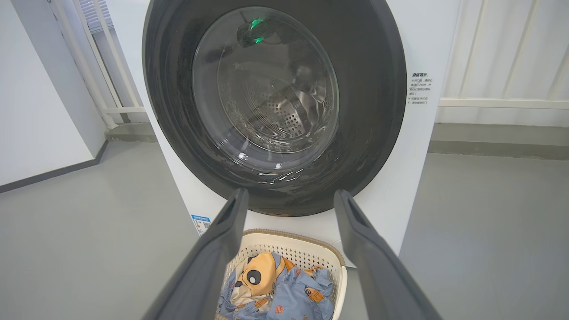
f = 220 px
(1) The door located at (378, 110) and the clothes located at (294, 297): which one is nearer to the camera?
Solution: the door
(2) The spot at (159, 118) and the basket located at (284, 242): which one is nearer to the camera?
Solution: the spot at (159, 118)
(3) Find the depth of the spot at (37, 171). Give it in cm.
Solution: 121.6 cm
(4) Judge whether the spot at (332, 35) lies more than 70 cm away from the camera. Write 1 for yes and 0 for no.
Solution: 0
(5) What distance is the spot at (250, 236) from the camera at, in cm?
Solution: 56.5 cm
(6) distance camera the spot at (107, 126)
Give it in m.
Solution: 1.562 m
